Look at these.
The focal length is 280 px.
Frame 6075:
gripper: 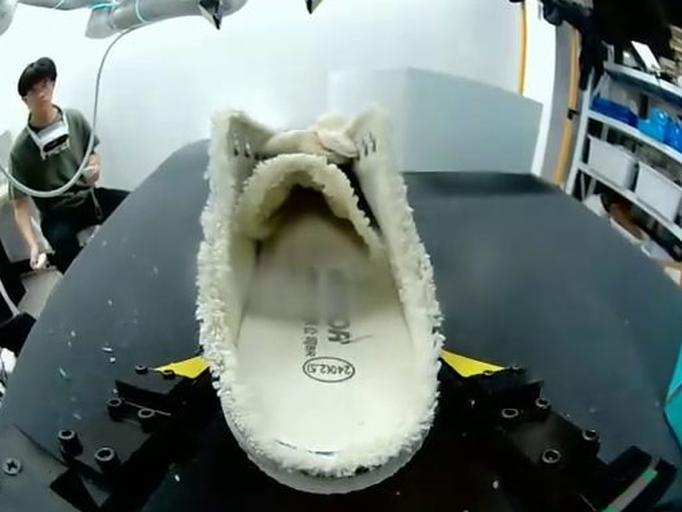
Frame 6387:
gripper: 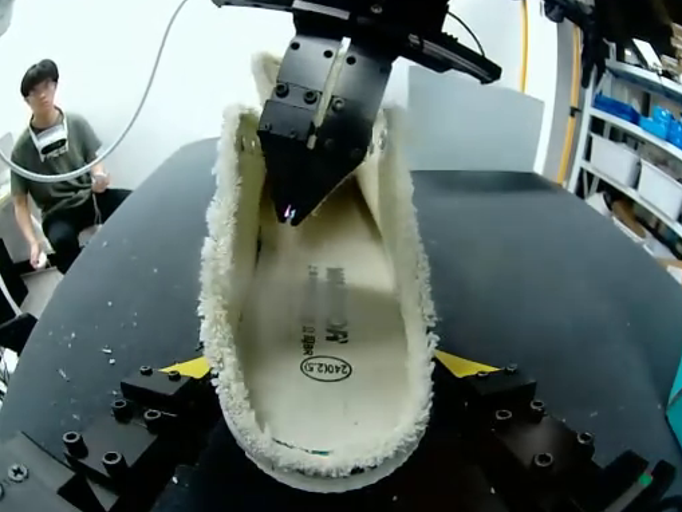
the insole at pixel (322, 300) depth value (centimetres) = 12.3
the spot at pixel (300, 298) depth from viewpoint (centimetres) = 12.3
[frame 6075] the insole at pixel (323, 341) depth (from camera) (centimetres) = 10.0
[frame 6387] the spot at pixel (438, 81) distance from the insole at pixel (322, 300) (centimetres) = 32.1
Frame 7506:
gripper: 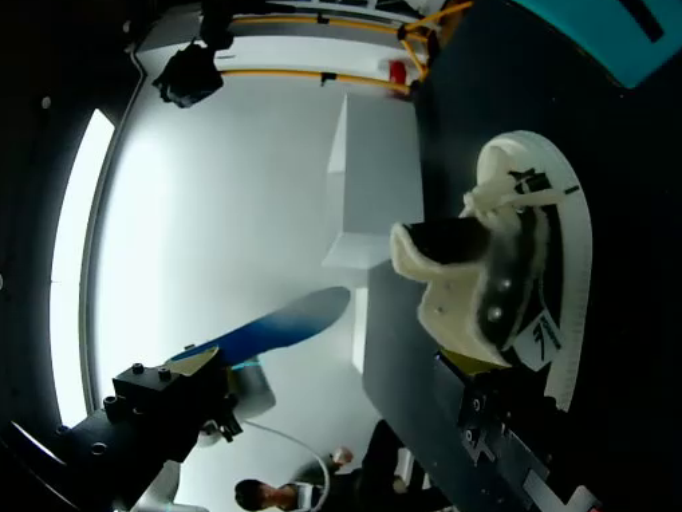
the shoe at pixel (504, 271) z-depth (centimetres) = 15.1
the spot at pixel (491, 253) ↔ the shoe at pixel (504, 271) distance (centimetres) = 1.4
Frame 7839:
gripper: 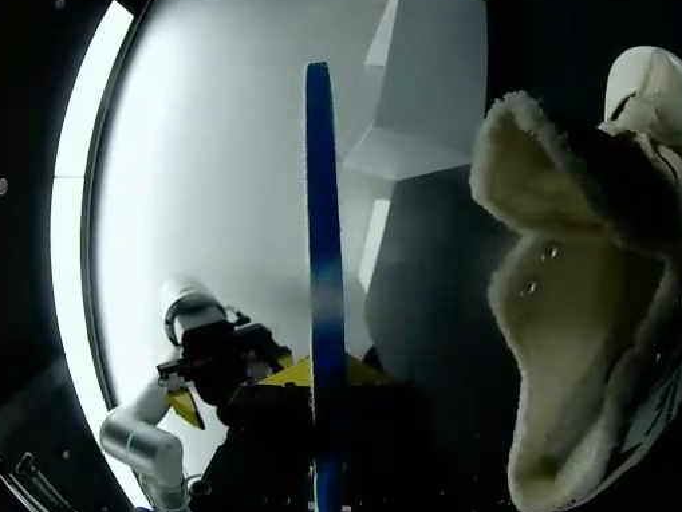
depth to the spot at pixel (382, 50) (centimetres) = 51.4
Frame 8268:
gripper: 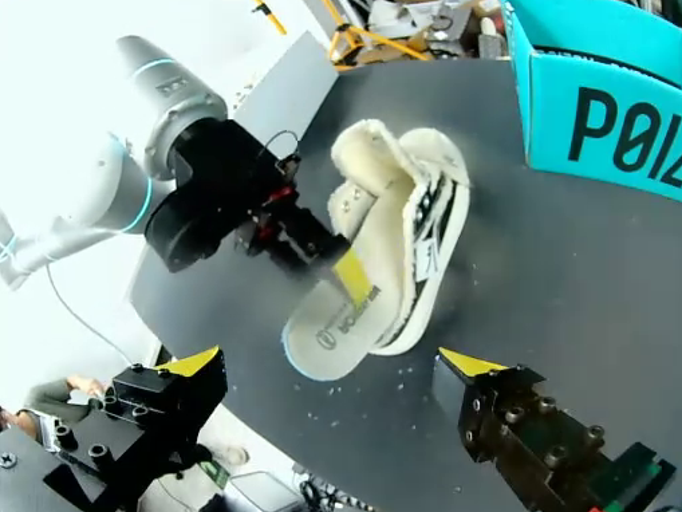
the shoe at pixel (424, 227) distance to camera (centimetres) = 23.0
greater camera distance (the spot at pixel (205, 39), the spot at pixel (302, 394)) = spot at pixel (205, 39)
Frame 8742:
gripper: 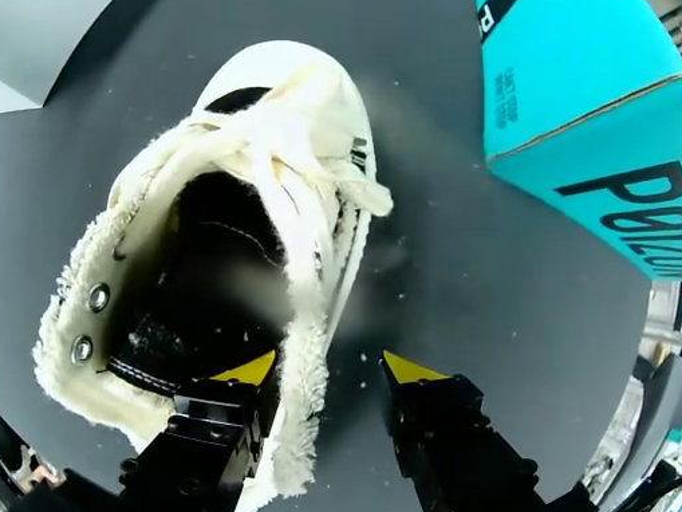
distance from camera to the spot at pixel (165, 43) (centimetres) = 13.8
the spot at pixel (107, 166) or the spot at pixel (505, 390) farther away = spot at pixel (505, 390)
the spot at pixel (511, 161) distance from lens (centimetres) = 14.7
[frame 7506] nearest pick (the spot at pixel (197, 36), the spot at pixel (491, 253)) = spot at pixel (491, 253)
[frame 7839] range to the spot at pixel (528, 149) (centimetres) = 7.3
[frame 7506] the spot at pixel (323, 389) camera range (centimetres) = 161.2
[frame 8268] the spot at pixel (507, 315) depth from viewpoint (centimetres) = 23.2
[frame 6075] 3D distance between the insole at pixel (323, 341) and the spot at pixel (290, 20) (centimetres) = 161.9
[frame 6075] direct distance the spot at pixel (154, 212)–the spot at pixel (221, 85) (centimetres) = 134.3
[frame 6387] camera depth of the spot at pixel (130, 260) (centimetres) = 18.3
